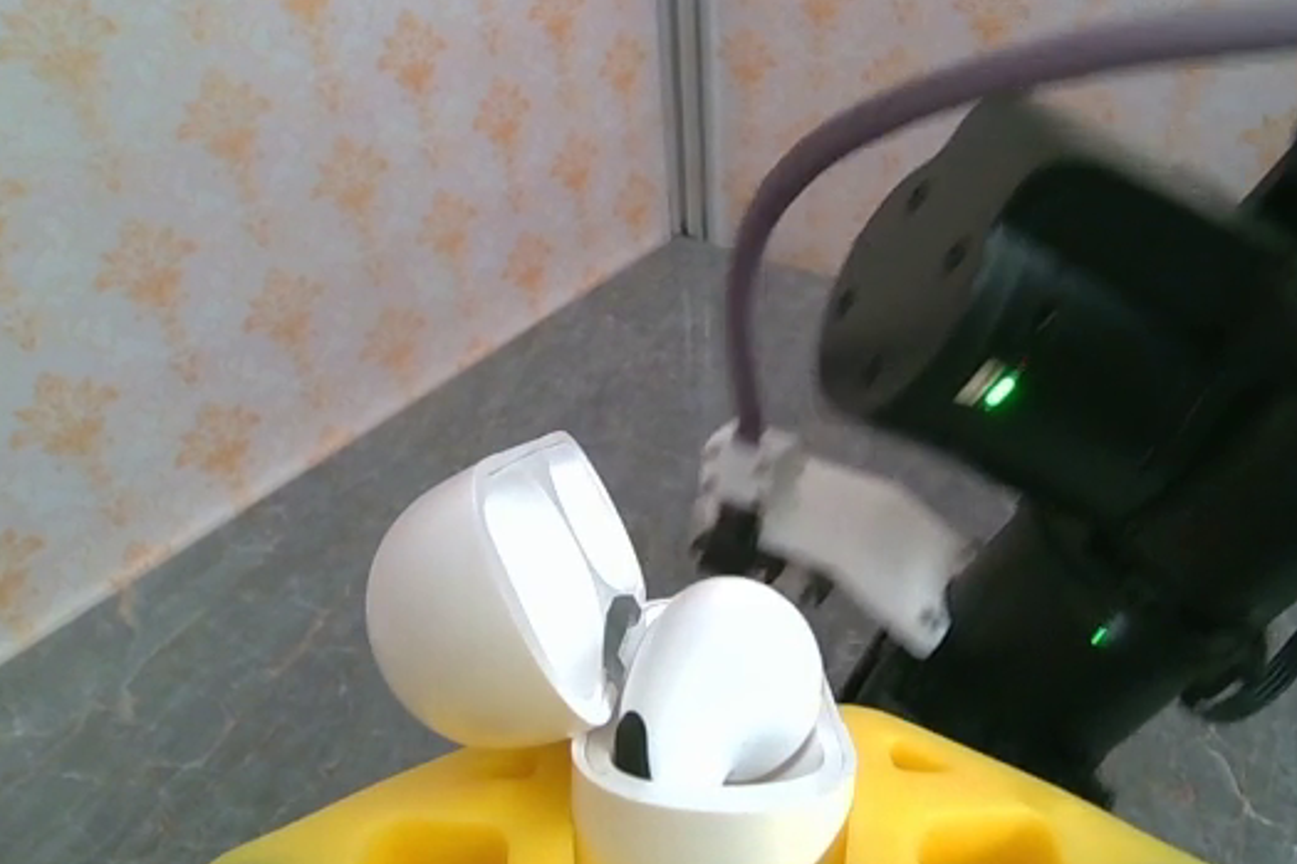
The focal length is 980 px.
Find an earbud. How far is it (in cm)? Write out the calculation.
Position in the image: (719, 704)
Endpoints: (632, 663), (817, 709)
Size in pixels = sqrt((817 - 632)^2 + (709 - 663)^2) = 191 px
True size ≈ 1.4 cm
Depth = focal length * true size / size in pixels = 980 * 1.4 / 191 = 7.2 cm
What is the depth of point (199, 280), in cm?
57.7
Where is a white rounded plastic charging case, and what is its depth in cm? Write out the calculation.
Position in the image: (498, 573)
Endpoints: (458, 476), (553, 739)
Size in pixels = sqrt((553 - 458)^2 + (739 - 476)^2) = 280 px
True size ≈ 1.9 cm
Depth = focal length * true size / size in pixels = 980 * 1.9 / 280 = 6.7 cm
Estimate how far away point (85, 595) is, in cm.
56.6
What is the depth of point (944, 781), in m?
0.073
